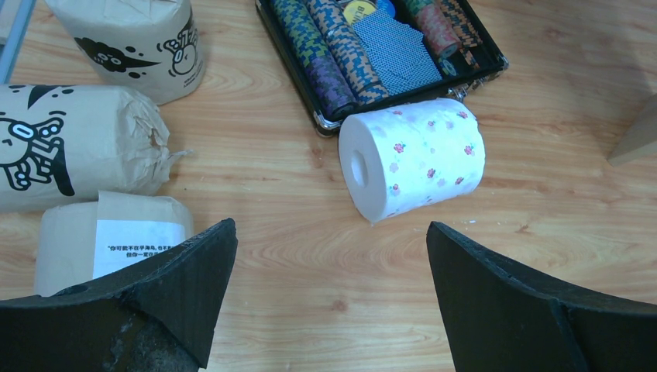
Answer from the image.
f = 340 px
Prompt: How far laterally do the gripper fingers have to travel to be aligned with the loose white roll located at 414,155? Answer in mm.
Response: The side-to-side move that centers the gripper on the loose white roll located at 414,155 is 75 millimetres to the right.

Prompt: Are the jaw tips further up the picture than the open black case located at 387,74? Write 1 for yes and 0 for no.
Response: 0.

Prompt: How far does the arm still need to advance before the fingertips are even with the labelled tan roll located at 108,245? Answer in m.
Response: The approach-axis offset between the TCP and the labelled tan roll located at 108,245 is 0.028 metres.

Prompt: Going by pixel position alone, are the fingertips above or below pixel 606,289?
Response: In the picture, the fingertips are above pixel 606,289.

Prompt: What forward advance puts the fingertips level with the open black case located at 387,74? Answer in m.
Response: The gripper's remaining advance to be level with the open black case located at 387,74 is 0.301 metres.

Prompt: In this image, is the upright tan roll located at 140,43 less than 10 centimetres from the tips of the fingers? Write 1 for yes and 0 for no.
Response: 0

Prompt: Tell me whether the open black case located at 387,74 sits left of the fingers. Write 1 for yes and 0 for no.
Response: 0

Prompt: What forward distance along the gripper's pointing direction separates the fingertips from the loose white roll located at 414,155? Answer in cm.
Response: Along where the gripper points, the separation between its tips and the loose white roll located at 414,155 is 13.8 centimetres.

